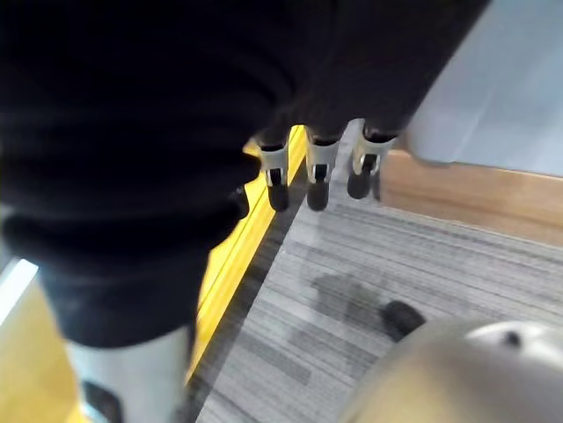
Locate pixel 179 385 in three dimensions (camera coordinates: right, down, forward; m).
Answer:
(-0.032, 0.058, 0.100)

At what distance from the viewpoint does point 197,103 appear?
0.183 feet

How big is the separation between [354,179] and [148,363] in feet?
0.524

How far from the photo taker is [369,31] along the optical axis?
6.5 cm

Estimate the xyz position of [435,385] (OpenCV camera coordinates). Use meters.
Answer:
(0.090, 0.086, 0.148)

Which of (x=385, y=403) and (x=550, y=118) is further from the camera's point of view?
(x=550, y=118)

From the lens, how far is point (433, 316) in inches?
20.19

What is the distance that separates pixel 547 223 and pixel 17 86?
1.900ft

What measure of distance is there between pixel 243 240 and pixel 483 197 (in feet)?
1.286

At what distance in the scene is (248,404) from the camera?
55.1cm

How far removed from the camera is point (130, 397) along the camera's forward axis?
0.088 m

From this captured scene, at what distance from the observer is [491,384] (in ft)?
0.460

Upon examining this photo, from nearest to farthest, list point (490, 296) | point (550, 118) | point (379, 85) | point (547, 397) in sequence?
point (379, 85)
point (547, 397)
point (550, 118)
point (490, 296)

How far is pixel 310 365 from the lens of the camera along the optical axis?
0.542m

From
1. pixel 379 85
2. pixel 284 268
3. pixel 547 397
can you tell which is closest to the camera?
pixel 379 85

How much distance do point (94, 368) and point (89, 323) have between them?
16mm

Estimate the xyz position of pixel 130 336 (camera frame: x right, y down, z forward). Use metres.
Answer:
(-0.034, 0.027, 0.068)

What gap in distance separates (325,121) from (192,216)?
0.066m

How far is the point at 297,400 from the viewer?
20.65 inches

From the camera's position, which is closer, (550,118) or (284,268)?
(550,118)

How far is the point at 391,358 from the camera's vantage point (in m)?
0.174

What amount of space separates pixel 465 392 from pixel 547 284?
20.04 inches

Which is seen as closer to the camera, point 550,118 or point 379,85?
point 379,85
